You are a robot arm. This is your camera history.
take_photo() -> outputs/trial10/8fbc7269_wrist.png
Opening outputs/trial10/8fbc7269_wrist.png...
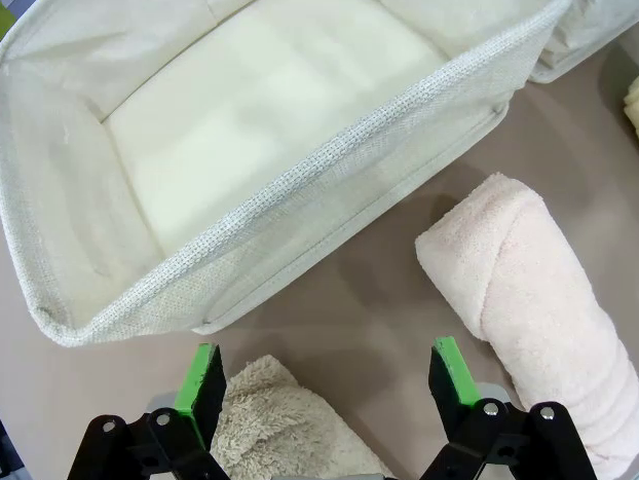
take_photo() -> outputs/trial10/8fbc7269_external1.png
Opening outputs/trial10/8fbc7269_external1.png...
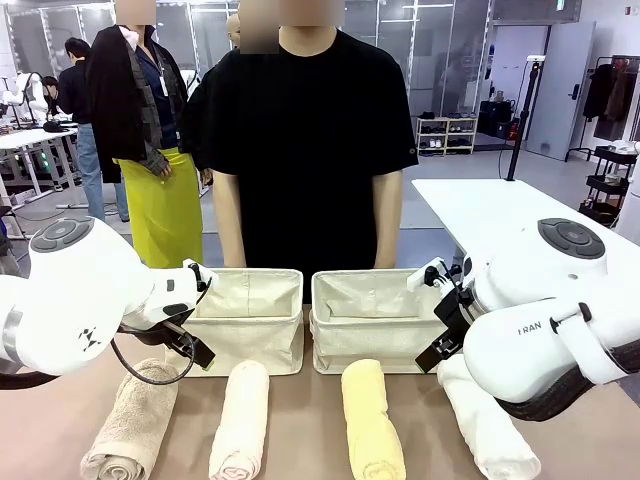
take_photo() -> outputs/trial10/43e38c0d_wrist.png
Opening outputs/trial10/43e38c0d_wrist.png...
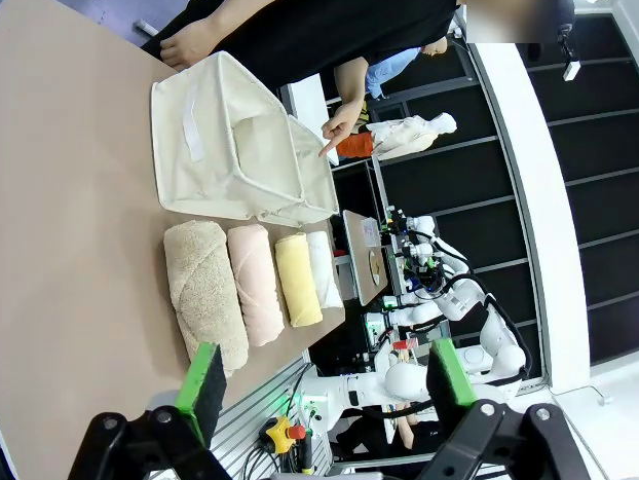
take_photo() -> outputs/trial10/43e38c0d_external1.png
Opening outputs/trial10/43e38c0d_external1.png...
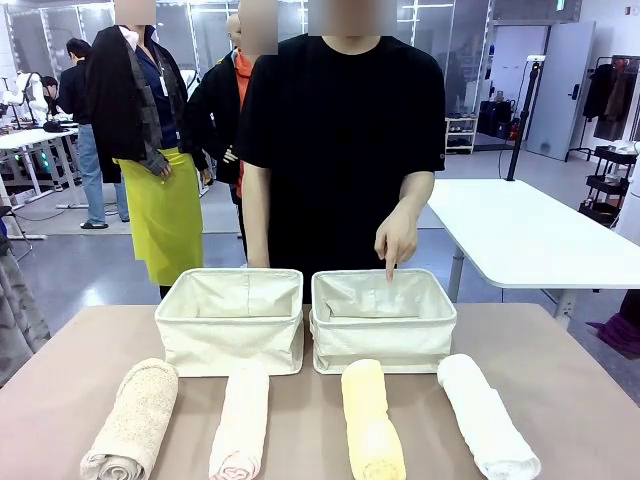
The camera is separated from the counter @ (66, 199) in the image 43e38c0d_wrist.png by 347 millimetres.
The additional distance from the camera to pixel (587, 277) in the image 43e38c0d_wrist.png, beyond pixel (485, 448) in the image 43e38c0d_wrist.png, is 3348 millimetres.
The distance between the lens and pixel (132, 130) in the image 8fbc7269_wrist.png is 270 millimetres.
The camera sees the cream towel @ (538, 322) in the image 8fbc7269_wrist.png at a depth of 165 millimetres.
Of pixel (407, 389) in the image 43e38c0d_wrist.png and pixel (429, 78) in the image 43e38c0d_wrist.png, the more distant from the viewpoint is pixel (429, 78) in the image 43e38c0d_wrist.png.
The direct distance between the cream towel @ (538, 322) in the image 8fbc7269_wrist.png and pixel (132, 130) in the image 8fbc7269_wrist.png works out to 313 millimetres.
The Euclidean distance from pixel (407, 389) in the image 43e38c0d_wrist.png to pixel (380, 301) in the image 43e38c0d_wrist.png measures 1518 millimetres.
